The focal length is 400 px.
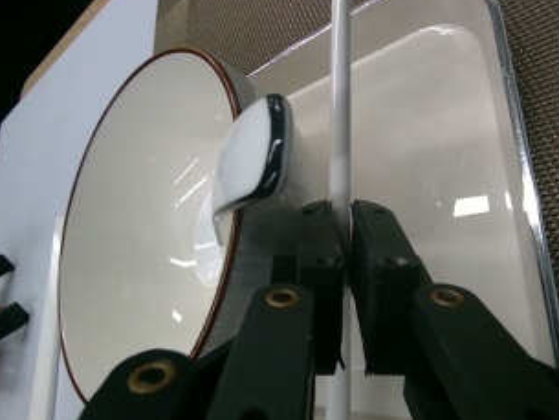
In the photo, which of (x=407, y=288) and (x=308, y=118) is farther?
(x=308, y=118)

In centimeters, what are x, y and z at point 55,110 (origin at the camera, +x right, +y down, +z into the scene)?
(-25.1, -11.2, 46.7)

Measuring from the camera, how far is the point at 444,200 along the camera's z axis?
125 mm

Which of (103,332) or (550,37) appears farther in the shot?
(103,332)

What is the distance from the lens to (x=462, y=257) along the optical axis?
118mm

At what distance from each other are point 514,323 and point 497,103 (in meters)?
0.066

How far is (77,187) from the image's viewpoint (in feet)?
0.560

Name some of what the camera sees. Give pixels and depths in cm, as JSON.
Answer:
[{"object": "white bowl", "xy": [142, 266], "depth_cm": 17.8}]

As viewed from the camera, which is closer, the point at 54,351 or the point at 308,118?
the point at 308,118

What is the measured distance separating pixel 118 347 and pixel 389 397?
99 millimetres

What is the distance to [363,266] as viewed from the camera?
81 mm

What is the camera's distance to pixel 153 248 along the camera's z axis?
182mm

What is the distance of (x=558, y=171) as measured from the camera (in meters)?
0.106

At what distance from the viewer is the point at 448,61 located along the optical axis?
0.133 metres

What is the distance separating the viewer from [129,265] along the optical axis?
175 millimetres

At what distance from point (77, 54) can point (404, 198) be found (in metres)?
0.442

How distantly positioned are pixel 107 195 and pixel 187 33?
0.501ft

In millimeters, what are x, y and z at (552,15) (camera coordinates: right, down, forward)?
(83, -59, 114)
